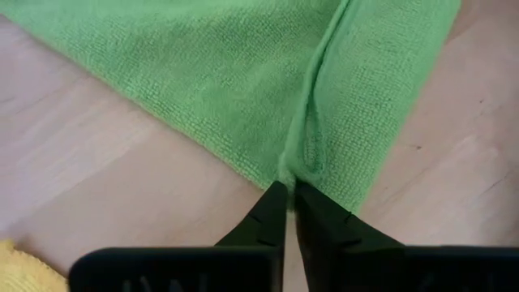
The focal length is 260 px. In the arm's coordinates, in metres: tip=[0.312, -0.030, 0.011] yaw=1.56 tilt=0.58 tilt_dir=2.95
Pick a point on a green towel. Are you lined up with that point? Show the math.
Green towel: pixel (284, 78)
Going straight down, the gripper lands at: (278, 196)
Gap right in the picture ≈ 0.001 m
Gap up in the picture ≈ 0.057 m
Picture right, in the arm's axes = (cos(yaw), sin(yaw)) = (cos(1.56), sin(1.56)) = (0.011, 1.000)
Picture up, in the arm's axes = (-sin(yaw), cos(yaw)) = (-1.000, 0.011)
Move = gap right · picture right + gap up · picture up = 0.001 · (0.011, 1.000) + 0.057 · (-1.000, 0.011) = (-0.057, 0.002) m
Goal = tip + move = (0.312, -0.030) + (-0.057, 0.002) = (0.255, -0.028) m
Length of the move = √((-0.057)² + 0.002²) = 0.057 m
Lined up (within 0.02 m)? 0.057 ≥ 0.02, so no
